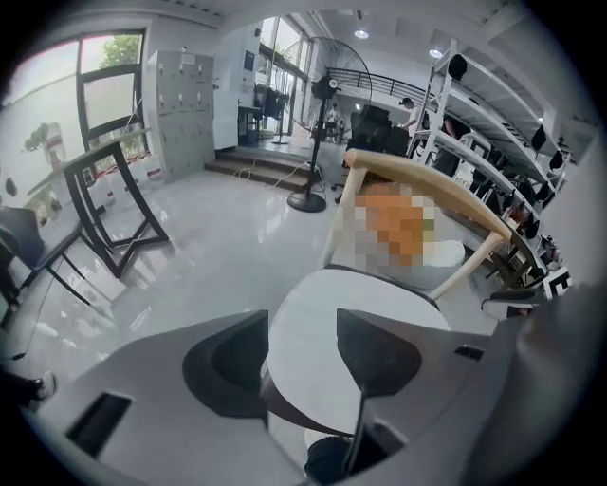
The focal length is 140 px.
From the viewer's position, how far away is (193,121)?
1450 mm

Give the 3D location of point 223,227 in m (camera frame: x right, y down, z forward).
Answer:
(-0.624, -0.088, 1.047)

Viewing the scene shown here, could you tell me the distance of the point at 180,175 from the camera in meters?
1.71

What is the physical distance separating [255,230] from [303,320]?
3.098 ft

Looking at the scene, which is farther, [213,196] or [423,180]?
[213,196]

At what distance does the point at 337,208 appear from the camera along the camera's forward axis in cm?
151.6

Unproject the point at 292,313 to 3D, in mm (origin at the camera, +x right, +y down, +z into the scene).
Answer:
(-18, 134, 238)

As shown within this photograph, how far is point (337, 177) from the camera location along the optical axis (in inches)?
76.16

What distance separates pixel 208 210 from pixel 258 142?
2.55 metres

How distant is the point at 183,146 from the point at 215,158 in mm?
678

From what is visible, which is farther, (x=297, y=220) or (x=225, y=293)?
(x=297, y=220)

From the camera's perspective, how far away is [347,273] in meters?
0.32

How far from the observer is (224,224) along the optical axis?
1.07 m

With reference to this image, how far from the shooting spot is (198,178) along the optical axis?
1.76 m

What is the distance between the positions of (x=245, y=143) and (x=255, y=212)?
238.7 centimetres

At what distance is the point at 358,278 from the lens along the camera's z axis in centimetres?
31.3

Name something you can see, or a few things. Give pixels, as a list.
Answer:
- cushion (380, 313)

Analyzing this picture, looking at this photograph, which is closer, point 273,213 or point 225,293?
point 225,293
